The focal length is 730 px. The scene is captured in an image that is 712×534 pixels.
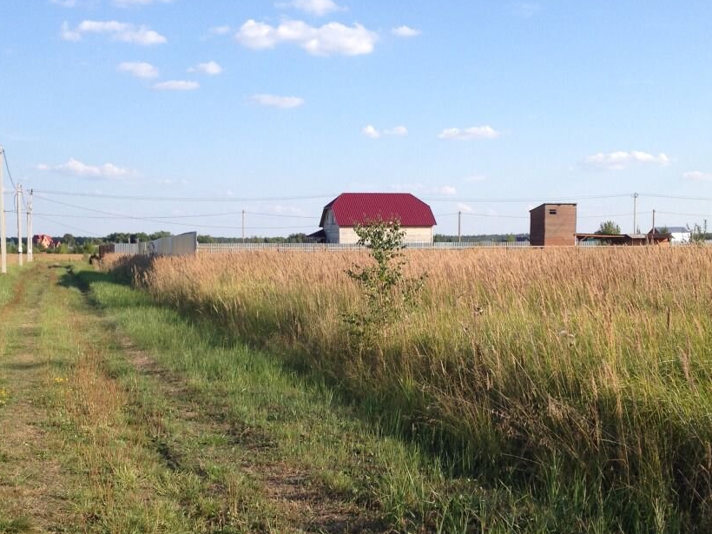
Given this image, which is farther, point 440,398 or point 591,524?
point 440,398

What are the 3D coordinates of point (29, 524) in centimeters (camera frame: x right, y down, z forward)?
(-200, 158, 437)

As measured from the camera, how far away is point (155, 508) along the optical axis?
15.0 feet

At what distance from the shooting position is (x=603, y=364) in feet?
18.4

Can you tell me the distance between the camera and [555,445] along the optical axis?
513 centimetres

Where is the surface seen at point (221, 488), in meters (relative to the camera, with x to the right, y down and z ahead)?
(-0.94, 1.56, 5.06)

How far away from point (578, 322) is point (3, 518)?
5064 millimetres

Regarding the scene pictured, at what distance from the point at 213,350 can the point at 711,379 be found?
730 cm

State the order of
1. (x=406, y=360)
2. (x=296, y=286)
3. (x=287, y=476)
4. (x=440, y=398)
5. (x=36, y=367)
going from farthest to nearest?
1. (x=296, y=286)
2. (x=36, y=367)
3. (x=406, y=360)
4. (x=440, y=398)
5. (x=287, y=476)

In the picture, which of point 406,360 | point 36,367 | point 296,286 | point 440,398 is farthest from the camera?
point 296,286

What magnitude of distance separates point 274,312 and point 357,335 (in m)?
3.71

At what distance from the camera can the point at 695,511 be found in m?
4.16

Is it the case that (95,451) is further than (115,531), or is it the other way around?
(95,451)

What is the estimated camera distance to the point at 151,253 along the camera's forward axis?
40.2 meters

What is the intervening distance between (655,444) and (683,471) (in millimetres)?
223

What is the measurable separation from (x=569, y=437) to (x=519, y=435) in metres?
0.41

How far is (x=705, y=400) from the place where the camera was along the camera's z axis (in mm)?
4765

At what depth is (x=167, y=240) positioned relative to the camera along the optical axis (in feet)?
120

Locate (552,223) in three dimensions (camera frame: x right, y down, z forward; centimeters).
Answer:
(1277, -278, 4803)

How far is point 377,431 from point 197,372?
3.84m

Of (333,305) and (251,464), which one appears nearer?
(251,464)

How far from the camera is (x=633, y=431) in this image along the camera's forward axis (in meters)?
4.86

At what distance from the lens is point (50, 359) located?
35.0 ft
